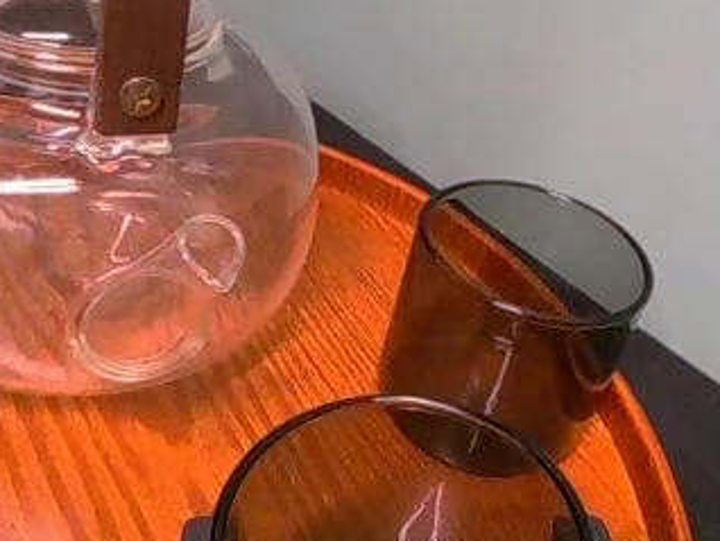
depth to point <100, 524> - 8.7 inches
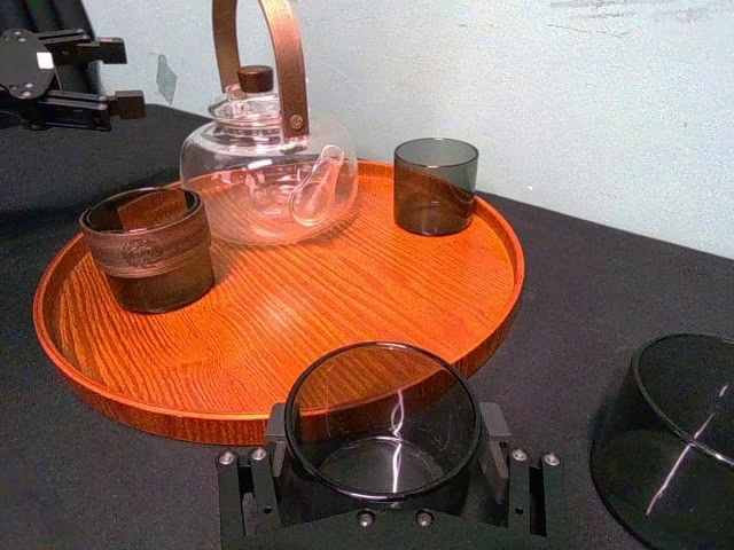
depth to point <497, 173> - 17.3 inches
